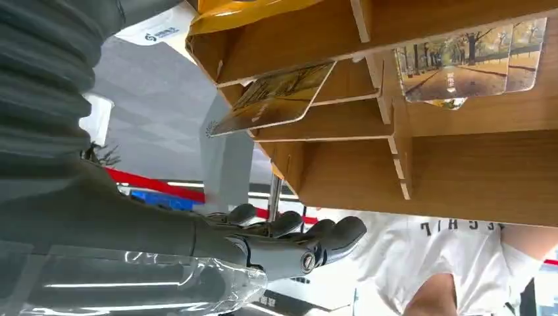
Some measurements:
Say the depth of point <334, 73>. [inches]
6.5 in
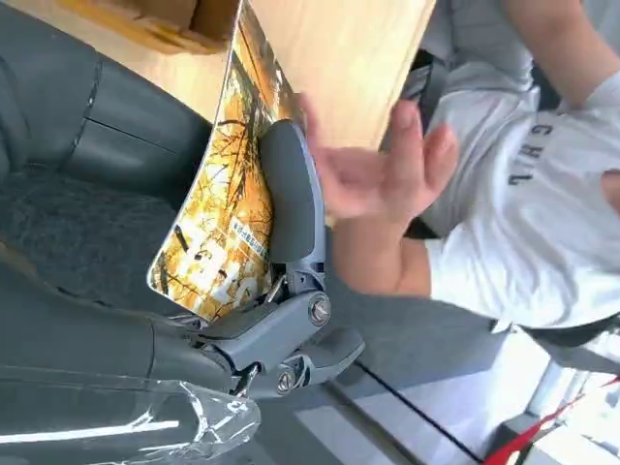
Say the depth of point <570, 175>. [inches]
27.4 in
